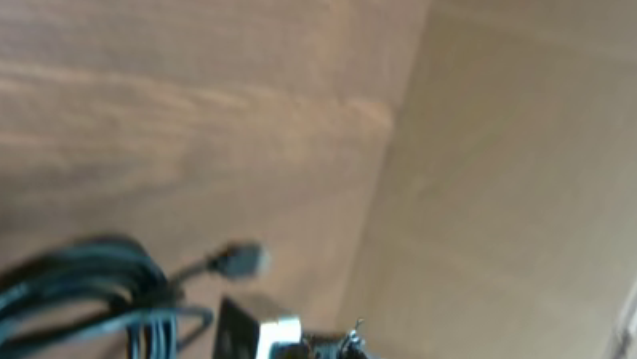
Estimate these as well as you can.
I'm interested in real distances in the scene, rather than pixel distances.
direct distance the spot at [336, 88]–the spot at [130, 101]: 0.312 m
viewer distance to the spot at [495, 254]: 0.840 m
the spot at [336, 88] observed depth: 0.596 m
the spot at [368, 39] depth: 0.638 m
the spot at [335, 68] vs the spot at [452, 0] closest: the spot at [335, 68]
3D dist the spot at [40, 44] to the spot at [452, 0]: 0.698 m
foreground pick, the spot at [40, 44] vs the spot at [130, 101]: the spot at [40, 44]
